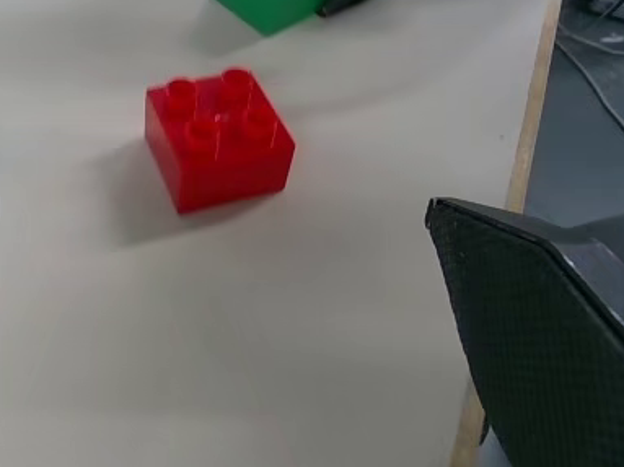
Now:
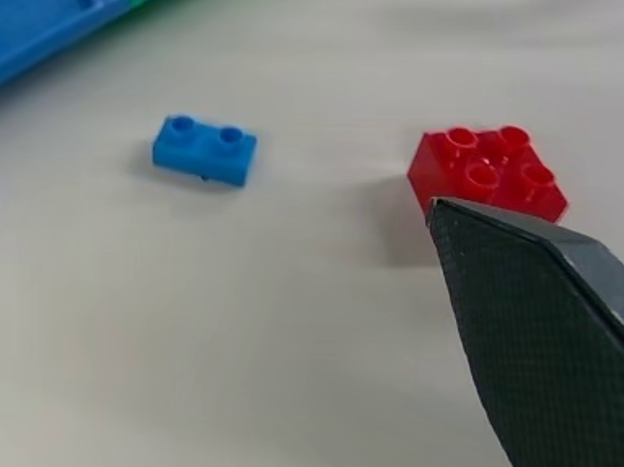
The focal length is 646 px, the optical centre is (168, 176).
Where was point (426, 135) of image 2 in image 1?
[148, 93]
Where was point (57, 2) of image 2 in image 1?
out of view
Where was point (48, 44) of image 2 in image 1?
out of view
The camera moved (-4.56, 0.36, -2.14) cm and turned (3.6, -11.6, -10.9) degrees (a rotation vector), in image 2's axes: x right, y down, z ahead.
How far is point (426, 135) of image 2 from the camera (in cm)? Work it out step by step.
Same point in image 1: (148, 93)
Lens distortion: small
With the camera's turn undone = (148, 93) rotated by (-3.6, 11.6, 10.9) degrees = (291, 143)
Disparity in x = 291 - 426 = -135 px
Pixels from centre = 291 - 168 = 123 px
Depth = (focal length · move right - pixels from centre · move ahead) / disparity = (646 · (-4.56) - 123 · (-2.14)) / (-135) = (-2945.76 - (-263.22)) / (-135) = -2682.54 / (-135) = 19.9 cm
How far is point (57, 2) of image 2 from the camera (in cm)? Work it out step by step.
Same point in image 1: out of view, so can't triangulate
Depth by eye ≈ 21.9 cm
